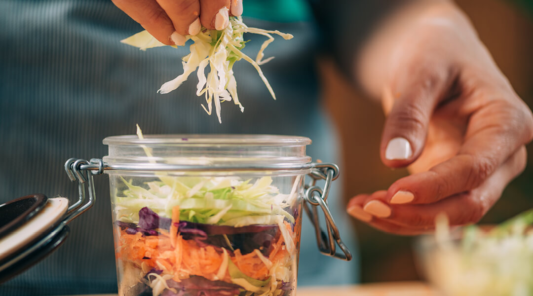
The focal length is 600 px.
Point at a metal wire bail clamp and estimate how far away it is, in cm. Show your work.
Pixel: (321, 201)
Edges: (315, 163), (333, 256)
Apparent span = √((333 - 315)² + (256 - 163)²) = 95 px
True span ≈ 4.7 cm
Depth = focal length × true span / apparent span = 600 × 4.7 / 95 = 29.7 cm
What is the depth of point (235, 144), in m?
0.26
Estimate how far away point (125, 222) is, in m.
0.26
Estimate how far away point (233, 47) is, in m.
0.28
